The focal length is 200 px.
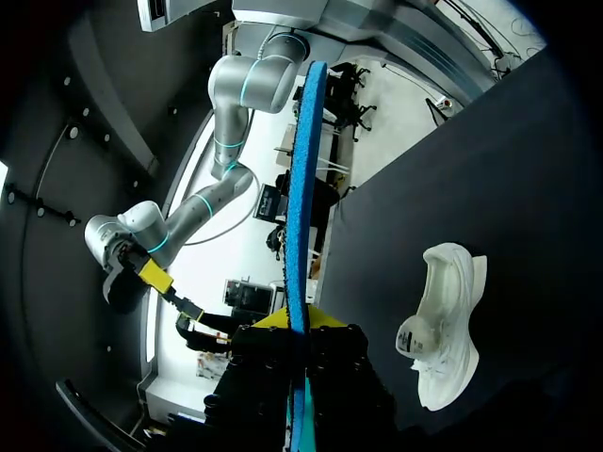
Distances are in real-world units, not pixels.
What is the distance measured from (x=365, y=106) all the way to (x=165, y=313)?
15.657ft

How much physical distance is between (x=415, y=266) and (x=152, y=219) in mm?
610

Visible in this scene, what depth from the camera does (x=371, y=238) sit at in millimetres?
623

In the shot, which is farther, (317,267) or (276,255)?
(276,255)

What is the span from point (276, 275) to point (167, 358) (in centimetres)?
257.3

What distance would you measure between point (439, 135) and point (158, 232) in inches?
28.65

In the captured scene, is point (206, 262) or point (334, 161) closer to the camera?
point (206, 262)

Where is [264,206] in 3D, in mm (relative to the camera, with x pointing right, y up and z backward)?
(-574, 390, -3159)

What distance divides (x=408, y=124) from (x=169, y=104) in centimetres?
362.9

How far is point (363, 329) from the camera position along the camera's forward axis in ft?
1.712

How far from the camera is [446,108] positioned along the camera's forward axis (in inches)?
27.44

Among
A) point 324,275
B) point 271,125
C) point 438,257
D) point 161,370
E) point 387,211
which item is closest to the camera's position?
point 438,257

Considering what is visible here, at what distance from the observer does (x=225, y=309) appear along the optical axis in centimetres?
281.1

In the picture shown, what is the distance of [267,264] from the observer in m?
3.101

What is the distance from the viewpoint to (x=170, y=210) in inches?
97.95

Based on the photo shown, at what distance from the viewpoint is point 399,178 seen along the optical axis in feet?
1.743

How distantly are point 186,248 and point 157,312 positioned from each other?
126.0cm

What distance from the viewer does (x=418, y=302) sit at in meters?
0.356

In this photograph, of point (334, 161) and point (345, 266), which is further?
point (334, 161)

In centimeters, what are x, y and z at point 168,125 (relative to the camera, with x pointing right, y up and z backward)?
(-235.7, 188.3, -261.6)

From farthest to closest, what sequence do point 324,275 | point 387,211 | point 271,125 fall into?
point 271,125
point 324,275
point 387,211

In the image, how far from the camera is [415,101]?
147.8 cm

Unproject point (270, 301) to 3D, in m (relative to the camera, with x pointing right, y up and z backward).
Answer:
(-0.388, -0.947, -2.524)
